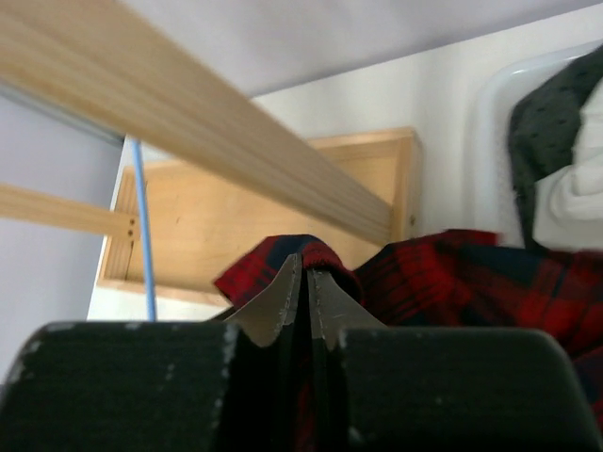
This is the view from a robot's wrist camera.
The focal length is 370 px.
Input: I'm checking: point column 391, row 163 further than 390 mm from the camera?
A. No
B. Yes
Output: B.
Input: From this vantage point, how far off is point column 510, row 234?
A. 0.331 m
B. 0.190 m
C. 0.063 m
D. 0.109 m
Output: A.
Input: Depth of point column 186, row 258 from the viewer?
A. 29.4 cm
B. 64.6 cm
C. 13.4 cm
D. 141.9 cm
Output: B.
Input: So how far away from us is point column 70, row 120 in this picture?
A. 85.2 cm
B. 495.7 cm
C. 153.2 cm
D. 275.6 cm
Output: A.
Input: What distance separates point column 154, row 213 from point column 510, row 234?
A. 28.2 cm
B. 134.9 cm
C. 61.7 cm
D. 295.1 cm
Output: C.
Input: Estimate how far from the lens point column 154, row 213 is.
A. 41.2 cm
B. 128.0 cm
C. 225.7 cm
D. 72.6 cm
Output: D.
